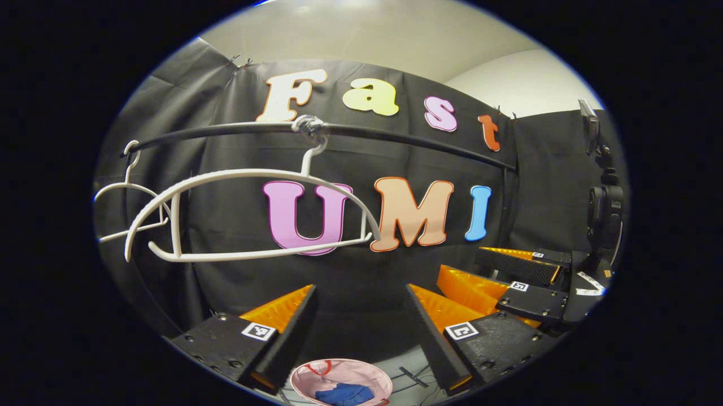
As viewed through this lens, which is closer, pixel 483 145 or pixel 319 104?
pixel 319 104

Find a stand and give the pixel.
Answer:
[604,209]

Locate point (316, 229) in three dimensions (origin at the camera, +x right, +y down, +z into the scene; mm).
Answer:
(-123, 75, 486)

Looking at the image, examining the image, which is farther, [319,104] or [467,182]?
[467,182]

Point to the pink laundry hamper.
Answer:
(367,371)

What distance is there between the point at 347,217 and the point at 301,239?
0.14 m

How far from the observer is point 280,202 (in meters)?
0.44

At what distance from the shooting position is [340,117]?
0.46 meters

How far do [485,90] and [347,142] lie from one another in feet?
3.60

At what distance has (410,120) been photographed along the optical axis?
488 millimetres

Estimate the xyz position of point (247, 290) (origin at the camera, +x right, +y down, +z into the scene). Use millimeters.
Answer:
(-349, 296, 417)

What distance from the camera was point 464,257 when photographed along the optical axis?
617 millimetres

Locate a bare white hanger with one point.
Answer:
(248, 214)

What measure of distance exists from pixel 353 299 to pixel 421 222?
34.9cm

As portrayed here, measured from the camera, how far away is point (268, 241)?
457 mm

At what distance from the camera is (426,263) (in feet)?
1.86

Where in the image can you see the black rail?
(394,137)

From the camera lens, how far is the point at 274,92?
400mm

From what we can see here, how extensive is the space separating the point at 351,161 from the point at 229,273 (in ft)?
1.74

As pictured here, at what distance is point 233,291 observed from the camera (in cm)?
40.3
